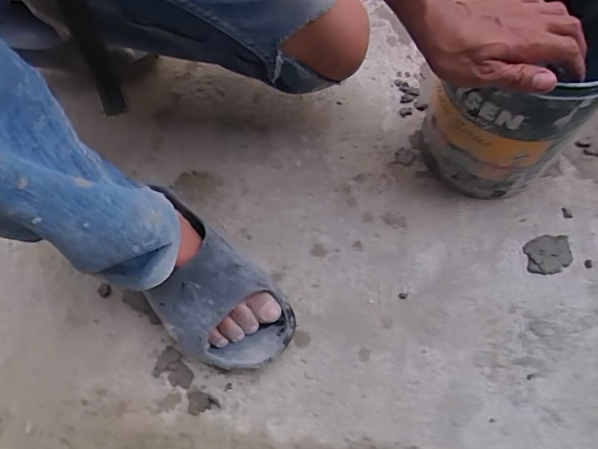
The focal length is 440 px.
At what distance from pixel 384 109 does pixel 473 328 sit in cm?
32.9

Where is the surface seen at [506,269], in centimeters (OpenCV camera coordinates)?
(24.8, 5.4, 52.2)

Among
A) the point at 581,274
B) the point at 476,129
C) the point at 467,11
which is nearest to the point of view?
the point at 467,11

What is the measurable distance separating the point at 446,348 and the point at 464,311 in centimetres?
4.7

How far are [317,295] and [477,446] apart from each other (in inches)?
8.65

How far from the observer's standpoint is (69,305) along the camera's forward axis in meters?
0.526

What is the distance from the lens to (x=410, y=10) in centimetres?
35.6

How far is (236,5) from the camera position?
1.456 feet

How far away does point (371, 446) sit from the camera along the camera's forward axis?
450 mm

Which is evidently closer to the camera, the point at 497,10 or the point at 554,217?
the point at 497,10

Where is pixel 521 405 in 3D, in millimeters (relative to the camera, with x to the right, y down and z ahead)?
(228, 184, 455)

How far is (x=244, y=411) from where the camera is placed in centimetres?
47.2

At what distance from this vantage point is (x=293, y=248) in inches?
21.63

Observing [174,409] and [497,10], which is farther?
[174,409]

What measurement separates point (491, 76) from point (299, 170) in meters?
0.293

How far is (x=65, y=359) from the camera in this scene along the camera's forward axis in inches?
19.67

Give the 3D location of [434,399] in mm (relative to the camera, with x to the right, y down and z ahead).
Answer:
(141, 180, 464)

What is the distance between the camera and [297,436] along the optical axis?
46.2cm

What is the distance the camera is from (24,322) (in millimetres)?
517

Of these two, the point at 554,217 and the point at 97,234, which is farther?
the point at 554,217

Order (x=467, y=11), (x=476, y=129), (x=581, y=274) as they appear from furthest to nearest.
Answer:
(x=581, y=274)
(x=476, y=129)
(x=467, y=11)

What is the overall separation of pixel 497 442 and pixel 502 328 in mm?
115

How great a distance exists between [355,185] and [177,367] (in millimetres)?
307
